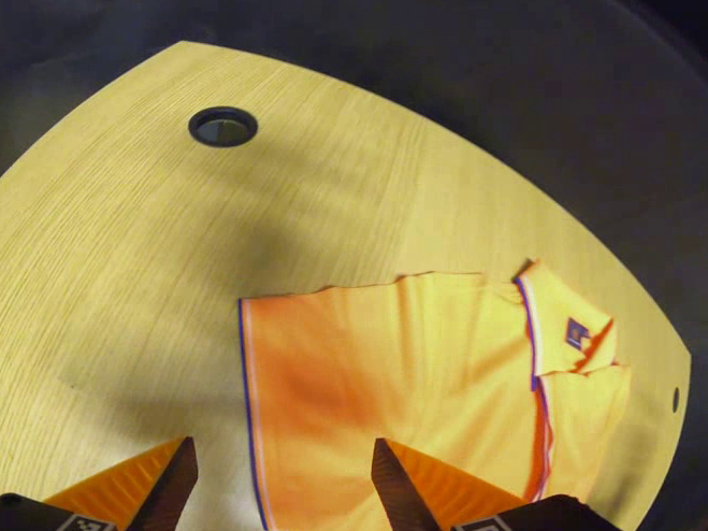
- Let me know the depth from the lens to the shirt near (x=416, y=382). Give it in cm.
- Around 21.5 cm.
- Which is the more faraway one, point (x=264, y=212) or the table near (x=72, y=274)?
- Point (x=264, y=212).
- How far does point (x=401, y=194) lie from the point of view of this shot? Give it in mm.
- Around 279 mm.
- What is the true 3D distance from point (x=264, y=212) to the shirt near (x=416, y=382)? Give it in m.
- Around 0.166 m.
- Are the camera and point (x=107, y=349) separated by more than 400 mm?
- No.
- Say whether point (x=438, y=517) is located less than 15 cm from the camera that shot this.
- Yes.
